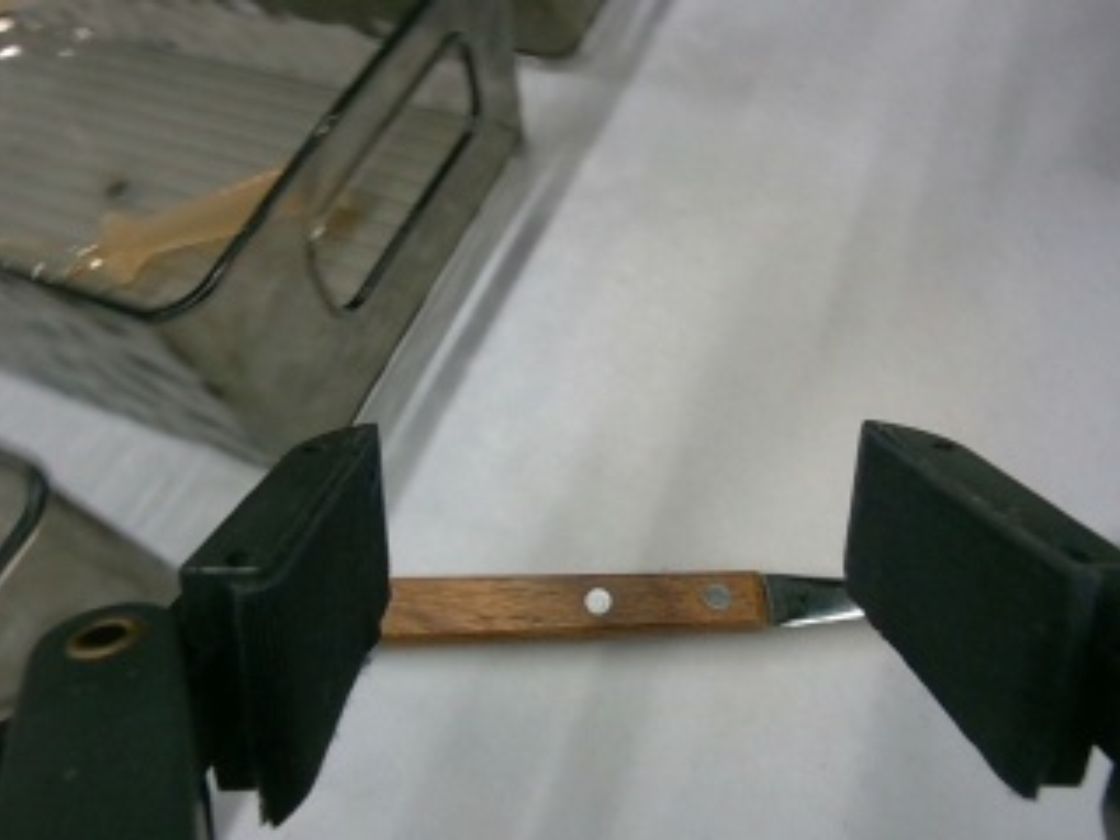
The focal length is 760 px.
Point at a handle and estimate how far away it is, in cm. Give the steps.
Location: (519, 607)
Endpoints: (574, 574), (575, 634)
Size in pixels = sqrt((575 - 574)^2 + (634 - 574)^2) = 60 px
Actual size ≈ 1.4 cm
Depth = focal length * actual size / size in pixels = 760 * 1.4 / 60 = 17.7 cm
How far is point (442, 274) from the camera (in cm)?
24.1
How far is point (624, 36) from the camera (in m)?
0.296
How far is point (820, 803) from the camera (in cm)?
16.2
